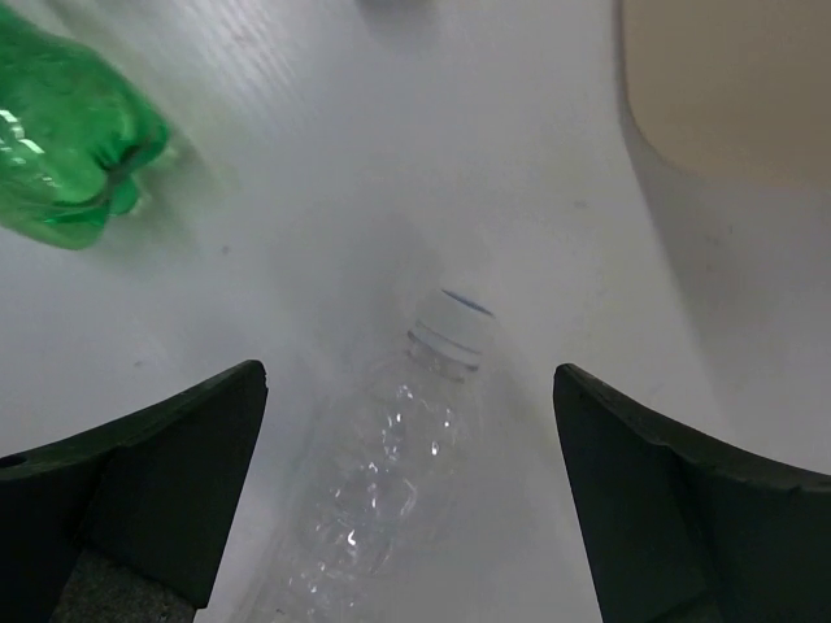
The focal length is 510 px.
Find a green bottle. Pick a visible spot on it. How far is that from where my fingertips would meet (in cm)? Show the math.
Where the fingertips would meet: at (407, 373), depth: about 14.9 cm
Green bottle: at (79, 130), depth: about 14.5 cm
Ahead = object depth - fingertip depth = 14.5 - 14.9 = -0.4 cm
Right of the fingertips: about -9.4 cm
Down from the fingertips: about -7.0 cm
Distance = sqrt(ahead^2 + right^2 + down^2) = sqrt((-0.4)^2 + (-9.4)^2 + (-7.0)^2) = 11.7 cm
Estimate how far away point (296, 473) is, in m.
0.244
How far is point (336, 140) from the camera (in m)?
0.206
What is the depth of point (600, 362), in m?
0.266
